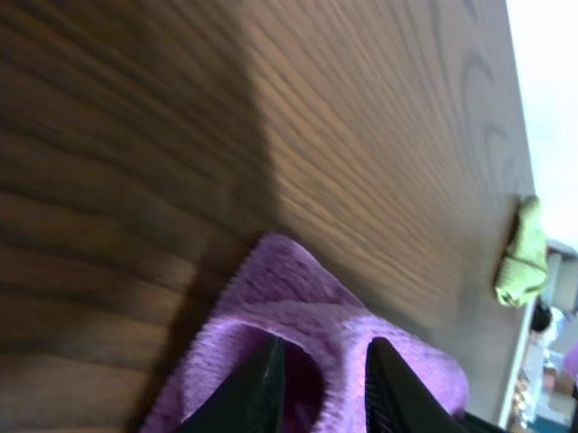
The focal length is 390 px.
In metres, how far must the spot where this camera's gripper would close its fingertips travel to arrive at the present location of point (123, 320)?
0.05

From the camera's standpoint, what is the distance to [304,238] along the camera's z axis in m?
0.16

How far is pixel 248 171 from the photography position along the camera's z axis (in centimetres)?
13.1

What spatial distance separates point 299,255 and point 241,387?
8.9cm

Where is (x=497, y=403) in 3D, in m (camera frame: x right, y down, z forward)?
(0.519, 0.466, 0.922)

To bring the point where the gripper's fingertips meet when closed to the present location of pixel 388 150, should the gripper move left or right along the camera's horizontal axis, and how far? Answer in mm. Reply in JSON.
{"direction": "right", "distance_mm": 46}

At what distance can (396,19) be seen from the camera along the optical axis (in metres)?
0.19

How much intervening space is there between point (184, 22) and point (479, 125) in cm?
30.9

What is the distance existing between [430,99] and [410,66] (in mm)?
38

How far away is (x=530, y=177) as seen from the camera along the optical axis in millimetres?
659

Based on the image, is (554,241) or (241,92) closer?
(241,92)

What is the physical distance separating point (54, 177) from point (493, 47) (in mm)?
358

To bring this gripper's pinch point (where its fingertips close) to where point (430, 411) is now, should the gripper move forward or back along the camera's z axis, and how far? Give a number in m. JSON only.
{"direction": "back", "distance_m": 0.037}

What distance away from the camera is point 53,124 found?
85 mm

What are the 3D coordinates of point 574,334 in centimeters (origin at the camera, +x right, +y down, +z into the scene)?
(89.6, 37.2, 114.2)

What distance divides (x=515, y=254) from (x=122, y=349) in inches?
23.21

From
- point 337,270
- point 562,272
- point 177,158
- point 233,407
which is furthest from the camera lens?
point 562,272

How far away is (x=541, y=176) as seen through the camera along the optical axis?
715 millimetres

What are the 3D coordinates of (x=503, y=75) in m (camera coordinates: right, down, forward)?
(0.214, -0.141, 0.370)

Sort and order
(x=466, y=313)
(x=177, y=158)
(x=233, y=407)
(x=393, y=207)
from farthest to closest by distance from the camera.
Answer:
(x=466, y=313), (x=393, y=207), (x=177, y=158), (x=233, y=407)

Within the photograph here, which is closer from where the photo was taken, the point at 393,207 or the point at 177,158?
the point at 177,158

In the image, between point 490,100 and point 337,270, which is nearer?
point 337,270

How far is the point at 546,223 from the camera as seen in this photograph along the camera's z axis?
97.0cm

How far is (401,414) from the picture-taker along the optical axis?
0.188 ft

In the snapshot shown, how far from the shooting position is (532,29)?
38.6 cm

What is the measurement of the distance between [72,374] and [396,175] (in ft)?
0.59

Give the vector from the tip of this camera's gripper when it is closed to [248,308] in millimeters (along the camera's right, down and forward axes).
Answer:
(-20, -3, 38)
